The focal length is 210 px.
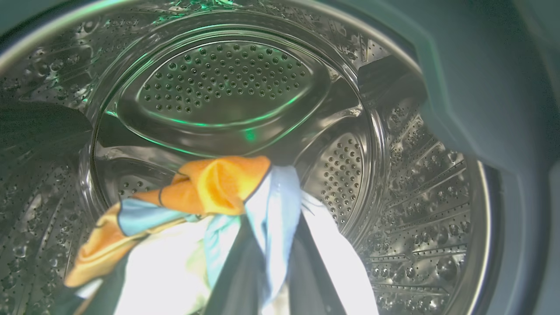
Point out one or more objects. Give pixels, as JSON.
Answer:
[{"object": "steel drum", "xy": [227, 83]}]

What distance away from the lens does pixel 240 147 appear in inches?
13.29

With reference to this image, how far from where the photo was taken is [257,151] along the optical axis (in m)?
0.339

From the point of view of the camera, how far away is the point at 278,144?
344mm
